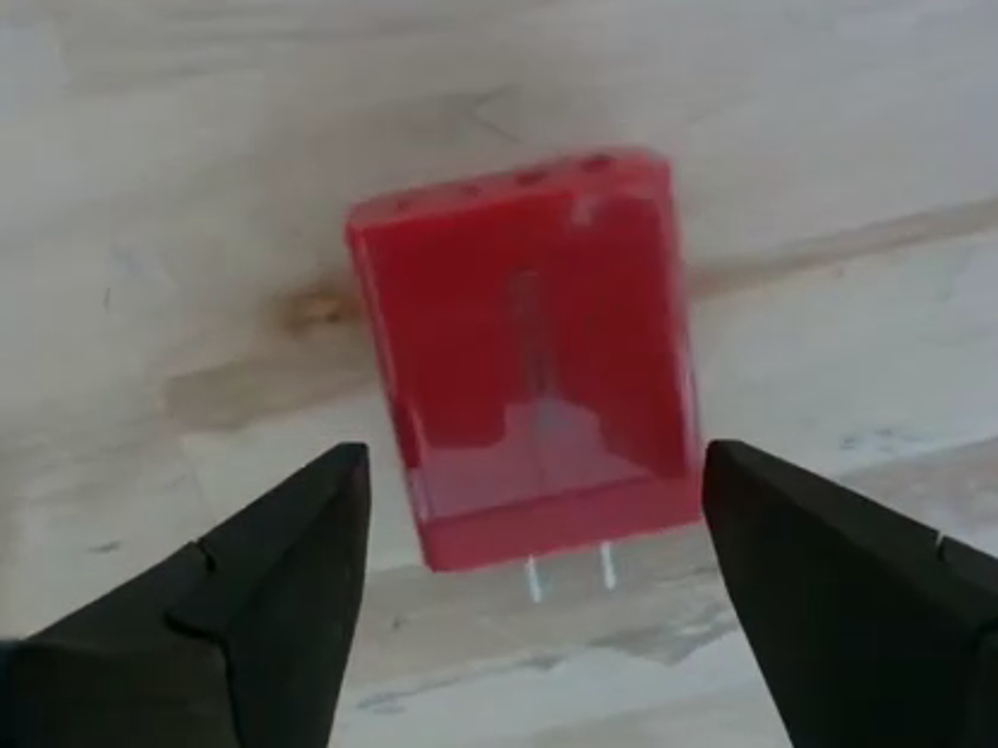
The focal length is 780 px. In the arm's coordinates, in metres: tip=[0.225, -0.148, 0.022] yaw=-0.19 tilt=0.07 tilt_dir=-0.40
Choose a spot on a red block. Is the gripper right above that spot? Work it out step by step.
Red block: pixel (516, 264)
Going straight down, the gripper lands at: (522, 426)
Offset right in the picture ~ -0.001 m
Offset up in the picture ~ 0.025 m
Picture right, in the arm's axes = (cos(yaw), sin(yaw)) = (cos(-0.19), sin(-0.19)) = (0.982, -0.189)
Picture up, in the arm's axes = (-sin(yaw), cos(yaw)) = (0.189, 0.982)
Move = offset right * picture right + offset up * picture up = -0.001 * (0.982, -0.189) + 0.025 * (0.189, 0.982) = (0.004, 0.025) m
New position = tip + move = (0.225, -0.148) + (0.004, 0.025) = (0.229, -0.123) m
Distance to move = sqrt(0.004**2 + 0.025**2) = 0.025 m
Lined up (within 0.02 m)? 0.025 >= 0.02, so no
